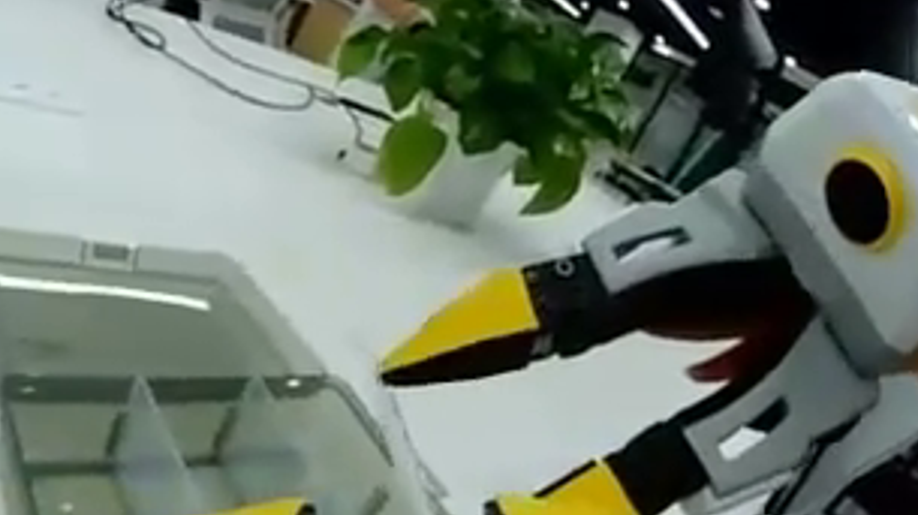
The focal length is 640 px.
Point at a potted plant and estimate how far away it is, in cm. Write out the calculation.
Pixel: (504, 88)
Edges: (401, 31), (578, 181)
Apparent size = sqrt((578 - 401)**2 + (181 - 31)**2) = 232 px
Actual size ~ 27.1 cm
Distance = focal length * actual size / apparent size = 640 * 27.1 / 232 = 74.8 cm
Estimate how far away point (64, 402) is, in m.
0.21
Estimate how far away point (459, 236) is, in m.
0.77
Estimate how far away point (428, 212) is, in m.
0.76
